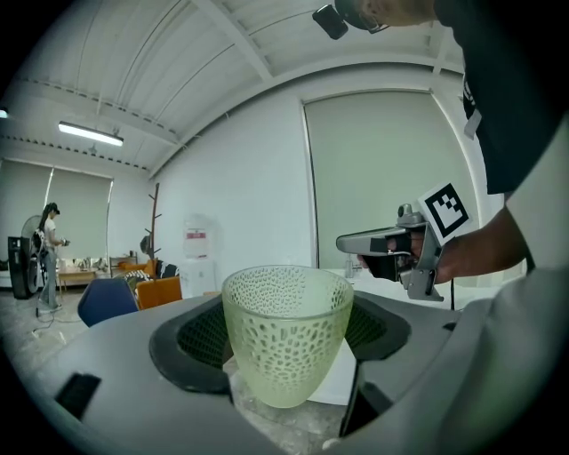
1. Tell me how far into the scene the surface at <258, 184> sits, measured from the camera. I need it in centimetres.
116.3
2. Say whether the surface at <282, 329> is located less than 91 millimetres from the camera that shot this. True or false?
true
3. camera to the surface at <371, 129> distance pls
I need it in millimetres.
929
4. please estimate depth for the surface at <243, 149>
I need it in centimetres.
128.3
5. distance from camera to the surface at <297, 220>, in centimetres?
99.5
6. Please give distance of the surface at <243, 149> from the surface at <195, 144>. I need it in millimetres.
1253
